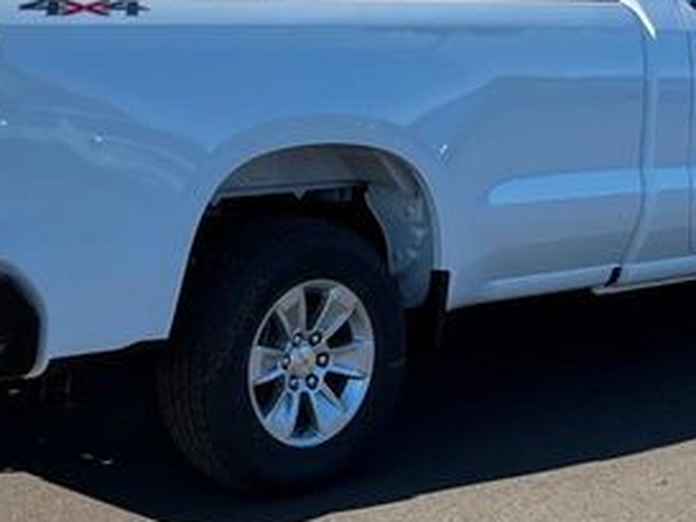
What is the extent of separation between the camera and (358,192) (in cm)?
560

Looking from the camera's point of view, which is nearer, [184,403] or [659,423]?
[184,403]

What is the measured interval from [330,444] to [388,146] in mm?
983

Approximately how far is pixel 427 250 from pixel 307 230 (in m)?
0.56

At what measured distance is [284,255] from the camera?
511cm

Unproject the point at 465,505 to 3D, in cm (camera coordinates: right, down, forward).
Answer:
(37, 77, 528)

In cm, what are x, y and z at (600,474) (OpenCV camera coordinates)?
(85, 72, 560)

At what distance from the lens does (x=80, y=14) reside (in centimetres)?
448

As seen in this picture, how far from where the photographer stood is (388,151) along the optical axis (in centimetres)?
531

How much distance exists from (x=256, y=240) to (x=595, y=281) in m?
1.62

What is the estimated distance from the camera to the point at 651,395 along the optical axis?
6.62m

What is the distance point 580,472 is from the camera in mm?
5629

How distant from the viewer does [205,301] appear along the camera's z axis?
5.01 meters

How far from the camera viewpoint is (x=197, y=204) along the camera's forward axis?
4824 mm

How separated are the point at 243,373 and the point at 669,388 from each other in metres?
2.34

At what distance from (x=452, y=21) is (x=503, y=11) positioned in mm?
257

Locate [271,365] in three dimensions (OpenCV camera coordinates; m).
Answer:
(-0.24, 0.33, 5.22)

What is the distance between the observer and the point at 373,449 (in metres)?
5.71

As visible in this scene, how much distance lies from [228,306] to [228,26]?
2.81 ft
